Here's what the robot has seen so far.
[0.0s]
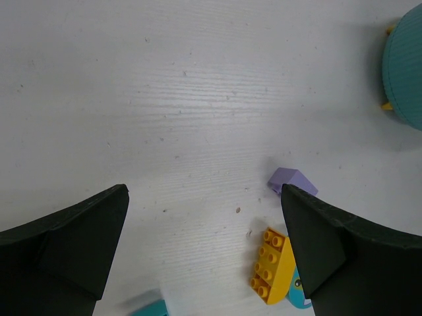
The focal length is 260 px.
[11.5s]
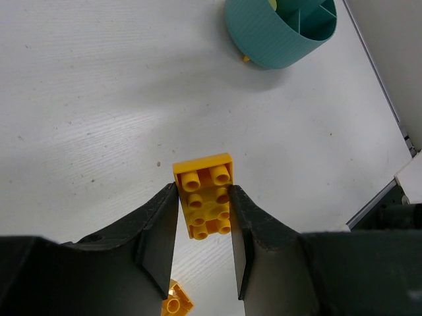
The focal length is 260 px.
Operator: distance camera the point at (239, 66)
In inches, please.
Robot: 15.3
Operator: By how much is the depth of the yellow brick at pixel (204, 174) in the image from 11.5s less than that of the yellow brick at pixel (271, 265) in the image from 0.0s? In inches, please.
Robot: 3.6
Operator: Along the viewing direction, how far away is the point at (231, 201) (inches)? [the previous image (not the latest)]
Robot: 9.8
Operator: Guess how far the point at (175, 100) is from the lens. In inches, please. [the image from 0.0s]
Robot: 8.9
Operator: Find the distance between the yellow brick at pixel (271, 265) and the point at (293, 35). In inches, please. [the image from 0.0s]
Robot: 9.0
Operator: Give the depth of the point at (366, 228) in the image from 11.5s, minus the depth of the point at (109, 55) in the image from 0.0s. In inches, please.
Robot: 9.4
